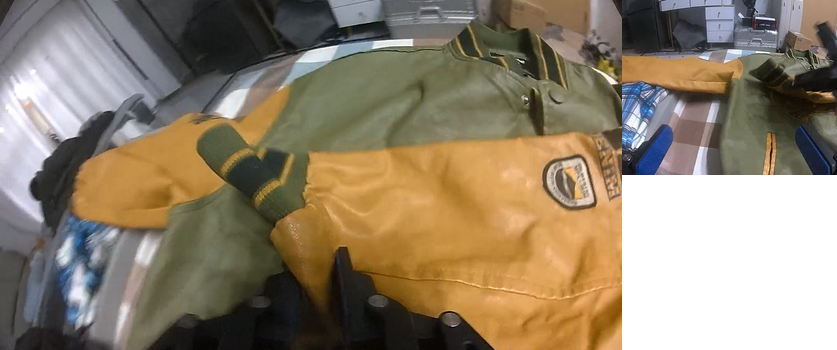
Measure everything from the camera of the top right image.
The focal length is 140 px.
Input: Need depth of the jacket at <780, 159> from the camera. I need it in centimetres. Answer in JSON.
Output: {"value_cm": 18.1}
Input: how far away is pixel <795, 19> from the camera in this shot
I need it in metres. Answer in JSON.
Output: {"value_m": 1.329}
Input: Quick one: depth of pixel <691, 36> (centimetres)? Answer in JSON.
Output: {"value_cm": 165.2}
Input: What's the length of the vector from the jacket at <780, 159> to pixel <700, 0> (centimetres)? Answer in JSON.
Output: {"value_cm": 162.3}
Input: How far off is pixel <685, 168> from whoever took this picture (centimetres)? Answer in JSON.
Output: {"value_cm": 18.4}
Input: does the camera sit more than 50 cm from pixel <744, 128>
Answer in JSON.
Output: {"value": false}
